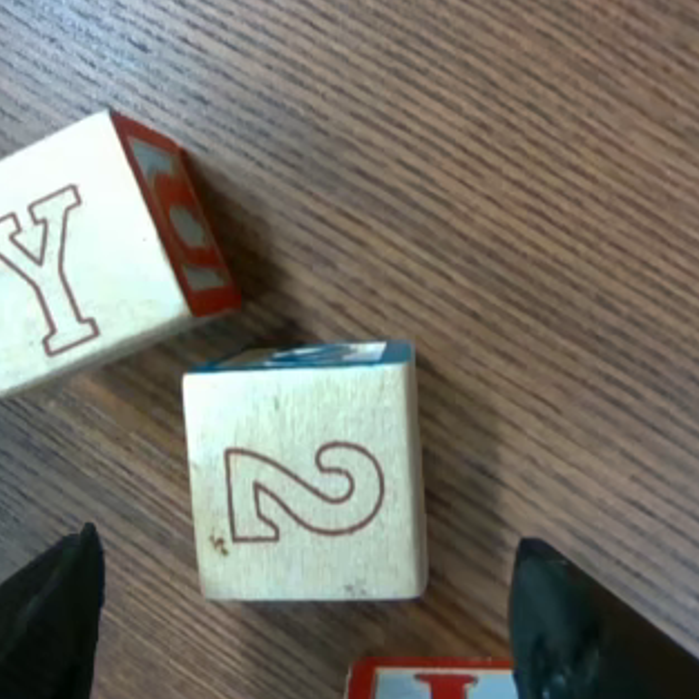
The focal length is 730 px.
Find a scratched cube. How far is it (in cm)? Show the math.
Location: (77, 251)
Edges: (35, 144), (120, 353)
Size in the image = √((120 - 35)² + (353 - 144)²) = 226 px
Real size ≈ 2.9 cm
Depth = focal length · real size / size in the image = 730 · 2.9 / 226 = 9.4 cm
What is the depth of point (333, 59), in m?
0.117
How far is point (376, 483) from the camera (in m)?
0.090
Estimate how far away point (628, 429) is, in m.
0.113
